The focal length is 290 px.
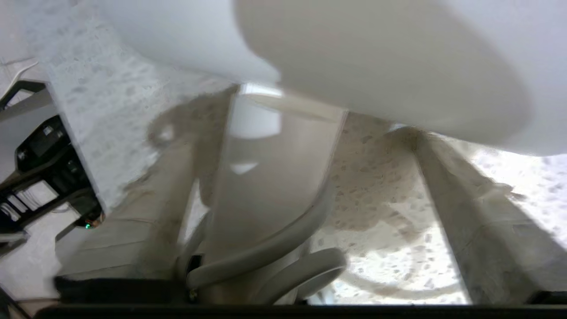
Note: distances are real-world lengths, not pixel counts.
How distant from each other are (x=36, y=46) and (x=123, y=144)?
0.169 ft

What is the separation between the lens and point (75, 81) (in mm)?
124

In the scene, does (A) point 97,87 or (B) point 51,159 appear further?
(B) point 51,159

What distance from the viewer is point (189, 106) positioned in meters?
0.126

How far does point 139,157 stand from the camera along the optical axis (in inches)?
5.25

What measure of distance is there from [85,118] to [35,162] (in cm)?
88.6

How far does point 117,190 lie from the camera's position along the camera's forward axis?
5.52 inches

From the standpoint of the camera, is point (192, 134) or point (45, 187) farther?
point (45, 187)

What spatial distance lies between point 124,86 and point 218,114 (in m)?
0.042

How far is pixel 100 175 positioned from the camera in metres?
0.138

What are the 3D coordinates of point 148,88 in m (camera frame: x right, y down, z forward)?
(-0.058, -0.031, 0.124)

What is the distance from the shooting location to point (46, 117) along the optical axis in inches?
28.83

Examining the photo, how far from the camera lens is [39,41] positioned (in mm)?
119

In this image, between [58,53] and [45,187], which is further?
[45,187]

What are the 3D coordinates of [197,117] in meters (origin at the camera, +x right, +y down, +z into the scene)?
(-0.038, -0.019, 0.127)

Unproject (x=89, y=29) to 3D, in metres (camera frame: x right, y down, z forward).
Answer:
(-0.078, -0.052, 0.116)

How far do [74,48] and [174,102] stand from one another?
0.045m

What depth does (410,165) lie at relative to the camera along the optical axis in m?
0.127

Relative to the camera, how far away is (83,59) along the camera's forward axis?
0.394 ft

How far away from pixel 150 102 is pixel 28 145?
35.42 inches

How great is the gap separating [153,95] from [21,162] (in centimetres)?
92.9
